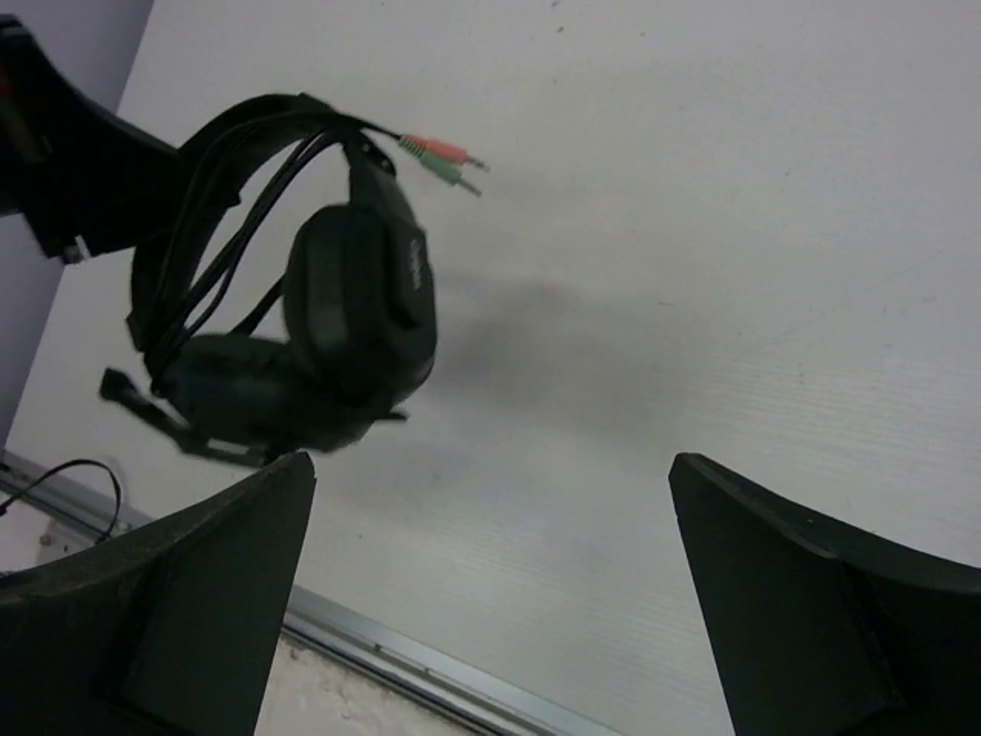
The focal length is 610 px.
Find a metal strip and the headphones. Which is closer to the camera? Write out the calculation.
Metal strip: pixel (468, 696), depth ≈ 40.6 cm
Headphones: pixel (253, 399), depth ≈ 24.2 cm
Compare the depths: 24.2 < 40.6
Closer to the camera: headphones
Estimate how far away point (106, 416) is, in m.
0.622
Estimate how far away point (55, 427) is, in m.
0.652
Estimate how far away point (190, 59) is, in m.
0.689
